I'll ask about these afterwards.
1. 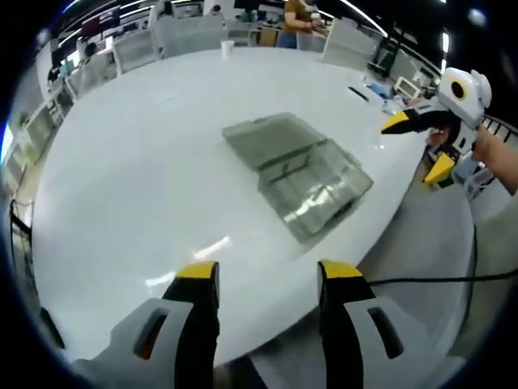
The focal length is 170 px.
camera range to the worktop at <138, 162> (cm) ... 25.7
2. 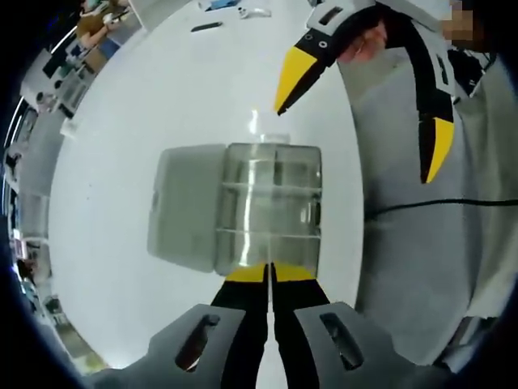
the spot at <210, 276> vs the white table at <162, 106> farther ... white table at <162, 106>
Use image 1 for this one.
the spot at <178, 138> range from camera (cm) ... 30.3
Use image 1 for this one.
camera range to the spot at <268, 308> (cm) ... 17.5
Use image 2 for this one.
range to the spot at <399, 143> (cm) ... 19.3
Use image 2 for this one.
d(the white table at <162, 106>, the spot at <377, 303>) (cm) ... 54.9
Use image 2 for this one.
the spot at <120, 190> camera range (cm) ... 25.3
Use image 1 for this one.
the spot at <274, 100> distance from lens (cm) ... 42.8
